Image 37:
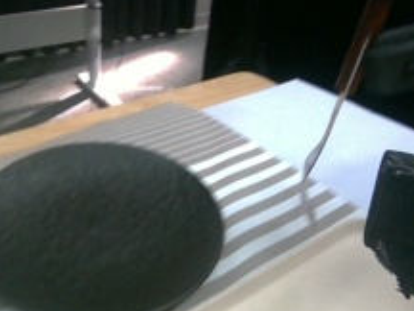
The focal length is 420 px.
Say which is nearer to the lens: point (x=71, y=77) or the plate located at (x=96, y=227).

the plate located at (x=96, y=227)

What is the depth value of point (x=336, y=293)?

332 mm

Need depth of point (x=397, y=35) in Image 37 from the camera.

245 mm

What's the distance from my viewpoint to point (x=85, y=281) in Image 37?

289 mm

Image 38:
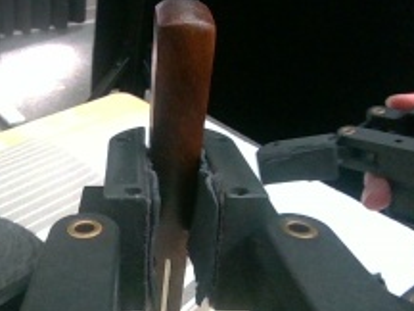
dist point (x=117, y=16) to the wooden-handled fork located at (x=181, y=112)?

1486 mm

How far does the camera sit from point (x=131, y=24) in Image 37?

2437 mm

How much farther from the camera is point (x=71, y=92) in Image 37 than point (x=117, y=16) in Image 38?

438 mm

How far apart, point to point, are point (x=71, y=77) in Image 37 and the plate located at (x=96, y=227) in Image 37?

1838 mm

